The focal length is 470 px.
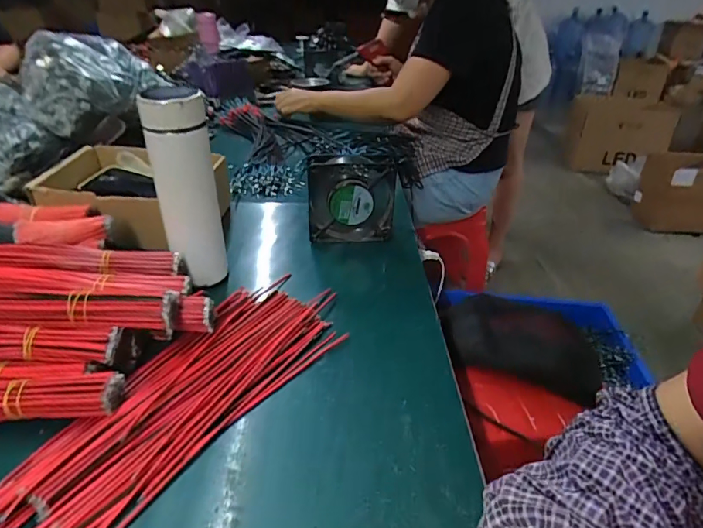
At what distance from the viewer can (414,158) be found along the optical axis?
1.233m

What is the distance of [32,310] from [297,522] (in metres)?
0.310

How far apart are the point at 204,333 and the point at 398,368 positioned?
0.202 metres

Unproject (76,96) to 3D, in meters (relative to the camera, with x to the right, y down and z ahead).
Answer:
(-0.483, -0.294, 0.820)

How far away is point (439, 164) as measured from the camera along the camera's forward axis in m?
1.255

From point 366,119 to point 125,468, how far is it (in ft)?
3.511

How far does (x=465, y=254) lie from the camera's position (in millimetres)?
1603

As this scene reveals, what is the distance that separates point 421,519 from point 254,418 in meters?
0.161

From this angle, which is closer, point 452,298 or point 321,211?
point 321,211

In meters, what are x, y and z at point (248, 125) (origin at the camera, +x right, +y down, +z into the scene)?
(-0.291, -0.393, 1.320)

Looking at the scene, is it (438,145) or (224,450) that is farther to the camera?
(438,145)

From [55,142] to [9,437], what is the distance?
611mm

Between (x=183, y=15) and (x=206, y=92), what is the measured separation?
3.759 ft

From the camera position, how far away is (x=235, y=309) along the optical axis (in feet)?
1.715

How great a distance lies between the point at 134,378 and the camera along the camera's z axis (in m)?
0.428

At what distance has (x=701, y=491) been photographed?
0.312 meters

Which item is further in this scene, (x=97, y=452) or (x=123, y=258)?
(x=123, y=258)

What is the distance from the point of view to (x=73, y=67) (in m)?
0.853

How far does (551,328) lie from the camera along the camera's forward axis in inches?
32.31

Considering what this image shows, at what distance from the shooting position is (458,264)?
1651 millimetres

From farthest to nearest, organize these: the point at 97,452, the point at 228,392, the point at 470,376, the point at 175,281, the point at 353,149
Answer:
the point at 353,149 → the point at 470,376 → the point at 175,281 → the point at 228,392 → the point at 97,452

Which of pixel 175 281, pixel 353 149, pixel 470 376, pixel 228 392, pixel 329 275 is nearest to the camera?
pixel 228 392

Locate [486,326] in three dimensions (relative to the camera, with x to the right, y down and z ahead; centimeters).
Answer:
(22.4, 10.3, 77.5)
